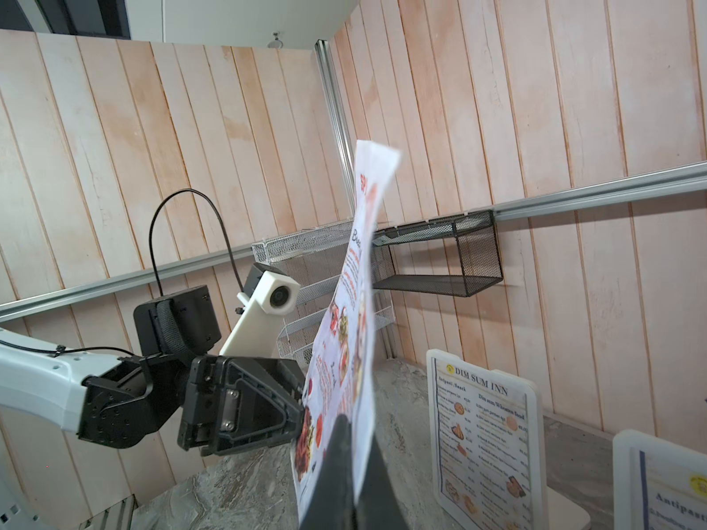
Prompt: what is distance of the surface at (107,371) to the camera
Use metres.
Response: 0.289 metres.

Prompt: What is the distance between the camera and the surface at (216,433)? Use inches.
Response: 9.4 inches.

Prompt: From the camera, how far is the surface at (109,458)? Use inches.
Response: 24.6 inches.

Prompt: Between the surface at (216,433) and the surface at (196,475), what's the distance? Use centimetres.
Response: 57.4 centimetres.

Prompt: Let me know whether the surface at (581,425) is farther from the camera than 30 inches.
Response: No.

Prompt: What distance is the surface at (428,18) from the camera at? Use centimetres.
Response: 62.0 centimetres.

